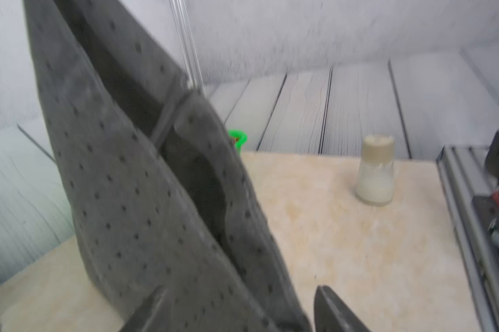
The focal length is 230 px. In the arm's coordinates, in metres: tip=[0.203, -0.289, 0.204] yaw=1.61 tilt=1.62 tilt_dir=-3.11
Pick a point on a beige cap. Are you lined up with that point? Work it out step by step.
Beige cap: pixel (378, 145)
Spot straight below the gripper: below the image
Offset right in the image ≈ 0.235 m
Offset up in the image ≈ 0.299 m
Image right, in the arm's axes = (cos(yaw), sin(yaw)) = (cos(1.61), sin(1.61)) = (-0.039, 0.999)
Image up, in the arm's axes = (-sin(yaw), cos(yaw)) = (-0.999, -0.039)
Move = offset right × image right + offset up × image up = 0.235 × (-0.039, 0.999) + 0.299 × (-0.999, -0.039) = (-0.308, 0.223) m
Goal = tip + move = (0.203, -0.289) + (-0.308, 0.223) = (-0.105, -0.066) m
Distance to move = √((-0.308)² + 0.223²) = 0.380 m
Lined up (within 0.02 m)? 0.380 ≥ 0.02, so no
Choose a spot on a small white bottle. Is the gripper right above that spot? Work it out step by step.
Small white bottle: pixel (376, 181)
Spot straight below the gripper: below the image
Offset right in the image ≈ 0.230 m
Offset up in the image ≈ 0.290 m
Image right, in the arm's axes = (cos(yaw), sin(yaw)) = (cos(1.61), sin(1.61)) = (-0.039, 0.999)
Image up, in the arm's axes = (-sin(yaw), cos(yaw)) = (-0.999, -0.039)
Move = offset right × image right + offset up × image up = 0.230 × (-0.039, 0.999) + 0.290 × (-0.999, -0.039) = (-0.299, 0.218) m
Goal = tip + move = (0.203, -0.289) + (-0.299, 0.218) = (-0.096, -0.071) m
Distance to move = √((-0.299)² + 0.218²) = 0.370 m
Lined up (within 0.02 m)? 0.370 ≥ 0.02, so no
